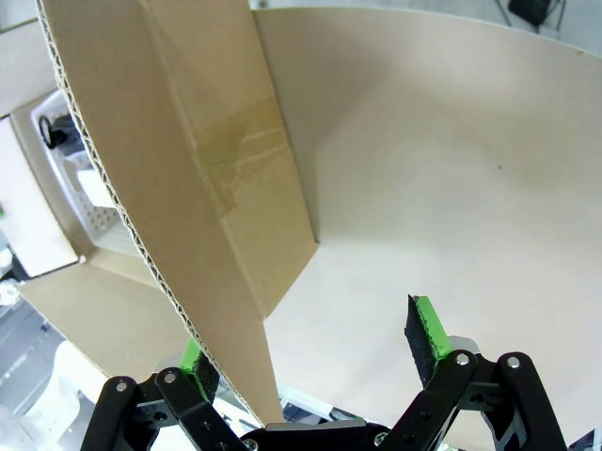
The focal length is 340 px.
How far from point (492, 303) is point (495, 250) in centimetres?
6.0

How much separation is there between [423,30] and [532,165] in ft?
0.379

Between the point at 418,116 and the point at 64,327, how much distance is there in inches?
15.05

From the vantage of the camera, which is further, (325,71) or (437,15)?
(325,71)

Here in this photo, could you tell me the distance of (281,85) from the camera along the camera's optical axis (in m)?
0.253

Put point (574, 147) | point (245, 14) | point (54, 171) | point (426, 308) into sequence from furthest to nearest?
1. point (54, 171)
2. point (245, 14)
3. point (574, 147)
4. point (426, 308)

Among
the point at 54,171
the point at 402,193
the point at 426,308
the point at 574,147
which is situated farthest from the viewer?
the point at 54,171

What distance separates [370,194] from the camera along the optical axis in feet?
0.905

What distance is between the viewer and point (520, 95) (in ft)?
0.565

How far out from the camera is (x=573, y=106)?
154 mm

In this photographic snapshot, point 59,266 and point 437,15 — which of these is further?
point 59,266

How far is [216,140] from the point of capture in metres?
0.188

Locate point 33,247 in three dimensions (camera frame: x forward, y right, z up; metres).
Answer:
(0.430, -0.428, -0.023)

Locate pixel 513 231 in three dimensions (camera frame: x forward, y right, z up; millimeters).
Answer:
(227, 162, 1)

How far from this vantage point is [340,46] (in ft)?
0.701

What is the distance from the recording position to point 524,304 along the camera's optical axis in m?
0.255

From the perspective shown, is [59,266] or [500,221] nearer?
[500,221]

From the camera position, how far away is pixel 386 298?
33.7cm

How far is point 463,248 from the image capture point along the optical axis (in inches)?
10.21

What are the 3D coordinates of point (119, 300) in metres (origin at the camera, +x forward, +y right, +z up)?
(0.322, -0.190, -0.071)

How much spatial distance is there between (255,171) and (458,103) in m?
0.144

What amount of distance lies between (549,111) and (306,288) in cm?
30.4

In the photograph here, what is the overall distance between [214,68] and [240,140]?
0.049 metres
